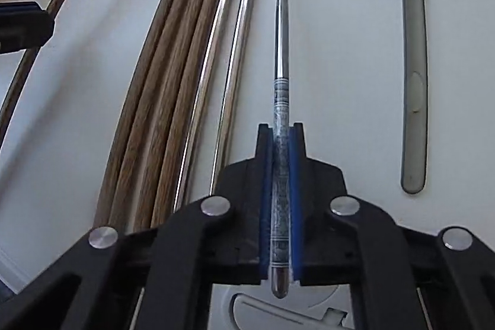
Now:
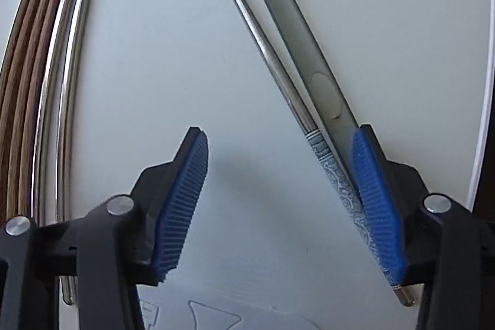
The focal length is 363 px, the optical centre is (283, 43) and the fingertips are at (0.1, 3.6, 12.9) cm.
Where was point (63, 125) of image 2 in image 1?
[230, 88]
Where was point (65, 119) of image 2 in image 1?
[234, 81]
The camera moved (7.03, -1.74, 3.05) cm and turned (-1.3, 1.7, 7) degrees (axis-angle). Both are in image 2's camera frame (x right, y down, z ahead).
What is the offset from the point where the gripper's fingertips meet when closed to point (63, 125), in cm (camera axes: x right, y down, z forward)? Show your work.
In image 1: (230, 88)
Lens distortion: too large to triangulate
Estimated depth ≈ 13.7 cm
Right of the camera ≈ -9.8 cm
Down from the camera ≈ 3.6 cm
From the fingertips = (right, down, depth) - fingertips = (-9.8, 3.6, 13.7) - (0.1, 3.6, 12.9) = (-9.9, 0.0, 0.8) cm
Between the fingers? no
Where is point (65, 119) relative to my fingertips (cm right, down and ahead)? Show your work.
In image 1: (234, 81)
Lens distortion: too large to triangulate
Estimated depth ≈ 13.8 cm
Right of the camera ≈ -9.7 cm
Down from the camera ≈ 3.4 cm
From the fingertips = (right, down, depth) - fingertips = (-9.7, 3.4, 13.8) - (0.1, 3.6, 12.9) = (-9.8, -0.2, 0.9) cm
Between the fingers? no
